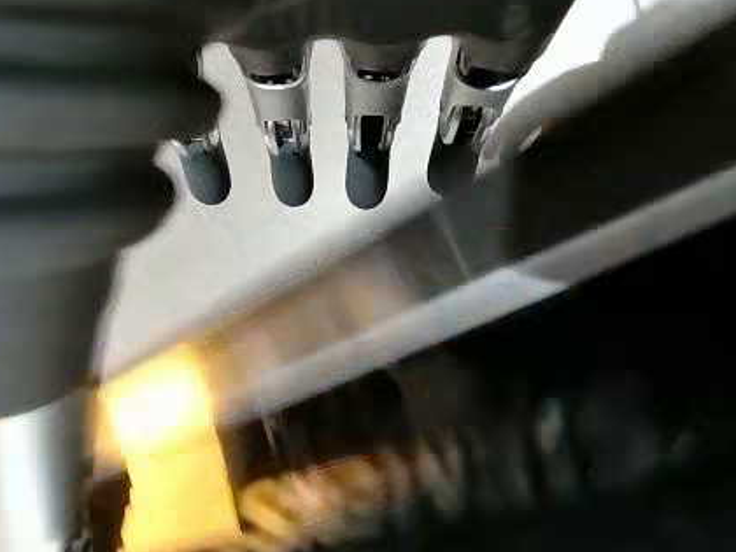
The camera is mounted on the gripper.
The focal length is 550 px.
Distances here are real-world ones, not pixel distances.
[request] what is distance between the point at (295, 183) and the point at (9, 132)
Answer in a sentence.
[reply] The direct distance between the point at (295, 183) and the point at (9, 132) works out to 0.12 m.
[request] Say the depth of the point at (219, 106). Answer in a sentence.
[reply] The estimated depth of the point at (219, 106) from the camera is 0.06 m.
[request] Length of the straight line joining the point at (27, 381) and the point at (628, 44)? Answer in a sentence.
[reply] A straight line from the point at (27, 381) to the point at (628, 44) would be 0.18 m long.
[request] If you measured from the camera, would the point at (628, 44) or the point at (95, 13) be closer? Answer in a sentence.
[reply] From the camera's viewpoint, the closer of the point at (628, 44) and the point at (95, 13) is the point at (95, 13).
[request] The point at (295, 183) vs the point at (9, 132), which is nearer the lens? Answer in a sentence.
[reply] Of the two, the point at (295, 183) and the point at (9, 132), the one nearest the camera is the point at (9, 132).
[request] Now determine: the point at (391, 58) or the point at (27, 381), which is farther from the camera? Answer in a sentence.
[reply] Of the two, the point at (391, 58) and the point at (27, 381), the farther is the point at (391, 58).
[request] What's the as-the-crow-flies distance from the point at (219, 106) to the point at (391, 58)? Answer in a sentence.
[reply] In the real scene, the point at (219, 106) and the point at (391, 58) are separated by 0.06 m, point to point.
